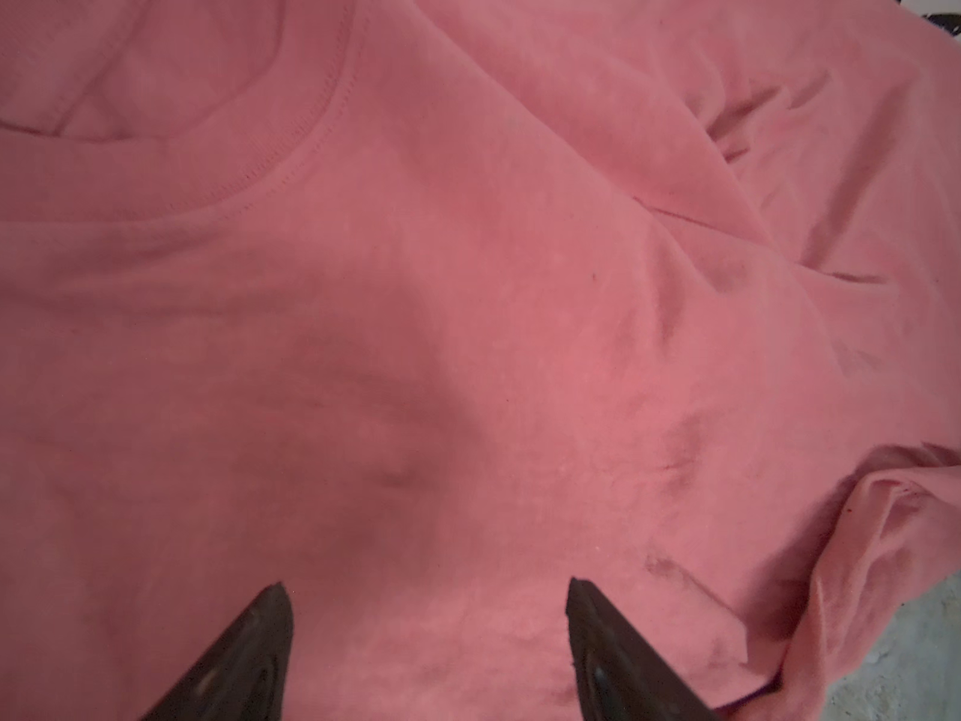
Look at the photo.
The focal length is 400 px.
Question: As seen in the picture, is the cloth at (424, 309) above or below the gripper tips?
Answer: The cloth at (424, 309) appears above the gripper tips in the picture.

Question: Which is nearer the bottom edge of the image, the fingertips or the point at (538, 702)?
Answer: The point at (538, 702) is nearer the bottom of the image than the fingertips.

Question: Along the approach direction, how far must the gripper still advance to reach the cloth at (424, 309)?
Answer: 2.9in from the fingertips.

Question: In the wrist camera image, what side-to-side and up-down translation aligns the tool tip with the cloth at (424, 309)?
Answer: Approximately 0.0in left and 1.8in up.

